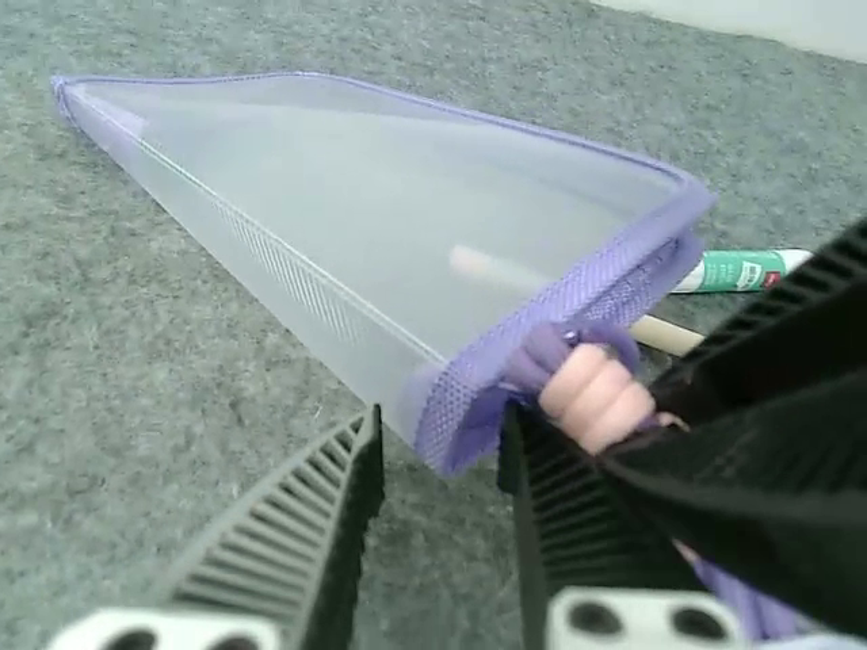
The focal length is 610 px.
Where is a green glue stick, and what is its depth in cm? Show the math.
Pixel: (724, 270)
Endpoints: (741, 251), (742, 290)
Size in pixels = √((742 − 741)² + (290 − 251)²) = 39 px
Physical size ≈ 1.8 cm
Distance = focal length × physical size ÷ size in pixels = 610 × 1.8 ÷ 39 = 28.2 cm
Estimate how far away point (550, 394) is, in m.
0.110
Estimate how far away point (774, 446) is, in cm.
7.2
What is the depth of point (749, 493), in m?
0.070
